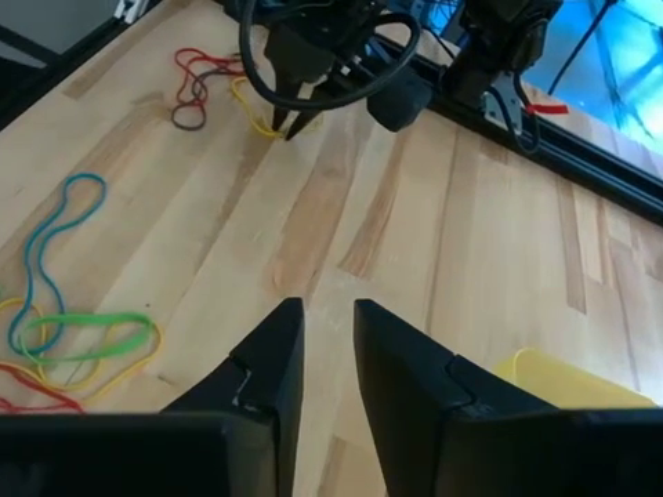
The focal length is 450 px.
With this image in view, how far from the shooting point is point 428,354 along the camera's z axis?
0.258 feet

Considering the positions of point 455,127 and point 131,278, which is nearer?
point 131,278

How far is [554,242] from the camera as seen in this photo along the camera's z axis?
50.5cm

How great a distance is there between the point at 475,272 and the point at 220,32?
376mm

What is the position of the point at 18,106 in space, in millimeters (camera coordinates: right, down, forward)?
(-253, -115, 342)

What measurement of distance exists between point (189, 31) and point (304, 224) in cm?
26.6

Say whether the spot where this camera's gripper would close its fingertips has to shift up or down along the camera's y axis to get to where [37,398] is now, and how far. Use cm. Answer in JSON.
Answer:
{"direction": "down", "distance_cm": 6.8}

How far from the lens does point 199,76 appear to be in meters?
0.442

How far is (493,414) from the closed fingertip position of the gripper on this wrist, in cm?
5.3

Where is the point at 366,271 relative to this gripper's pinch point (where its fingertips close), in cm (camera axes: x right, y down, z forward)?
(2.7, 0.1, 27.6)

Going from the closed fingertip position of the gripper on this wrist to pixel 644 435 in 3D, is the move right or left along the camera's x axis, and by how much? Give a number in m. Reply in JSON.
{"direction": "right", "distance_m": 0.023}

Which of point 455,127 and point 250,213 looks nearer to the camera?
point 250,213

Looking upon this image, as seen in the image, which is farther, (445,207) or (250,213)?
(445,207)

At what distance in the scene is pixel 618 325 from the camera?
1.533 ft

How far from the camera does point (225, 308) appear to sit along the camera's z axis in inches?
12.55

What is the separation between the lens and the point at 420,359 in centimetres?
7.6

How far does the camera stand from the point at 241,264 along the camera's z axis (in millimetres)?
343

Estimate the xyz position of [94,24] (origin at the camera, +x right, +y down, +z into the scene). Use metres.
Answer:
(-0.235, -0.223, 0.424)

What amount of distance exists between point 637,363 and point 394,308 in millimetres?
256

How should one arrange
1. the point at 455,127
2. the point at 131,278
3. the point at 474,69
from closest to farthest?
the point at 131,278 < the point at 474,69 < the point at 455,127

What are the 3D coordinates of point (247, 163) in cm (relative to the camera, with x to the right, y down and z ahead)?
(-7.6, -7.7, 40.2)

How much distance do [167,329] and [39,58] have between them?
0.916 ft

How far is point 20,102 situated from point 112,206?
12.5 cm

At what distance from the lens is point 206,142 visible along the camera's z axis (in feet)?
1.302

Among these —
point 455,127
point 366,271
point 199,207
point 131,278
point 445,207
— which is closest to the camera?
point 131,278

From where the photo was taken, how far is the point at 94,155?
34.5 centimetres

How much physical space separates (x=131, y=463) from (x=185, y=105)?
42.5 cm
